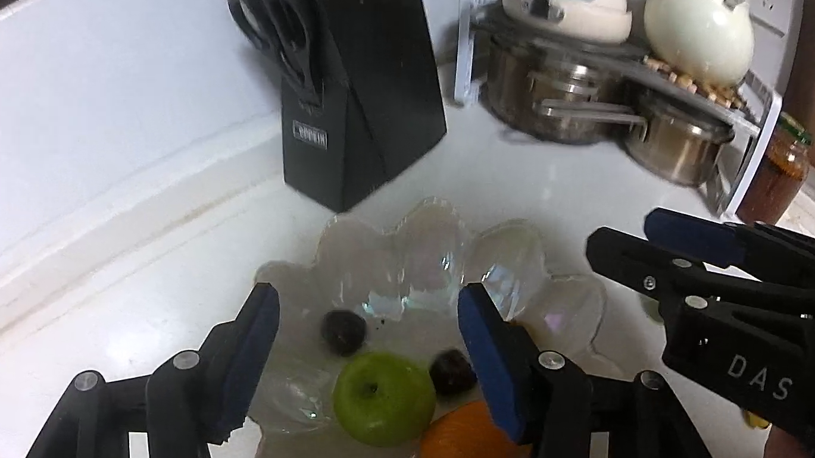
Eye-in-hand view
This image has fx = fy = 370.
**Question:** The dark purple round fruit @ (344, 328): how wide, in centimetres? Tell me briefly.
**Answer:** 2.6 cm, roughly.

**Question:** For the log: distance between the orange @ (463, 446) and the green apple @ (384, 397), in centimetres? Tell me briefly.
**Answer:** 4.3 cm

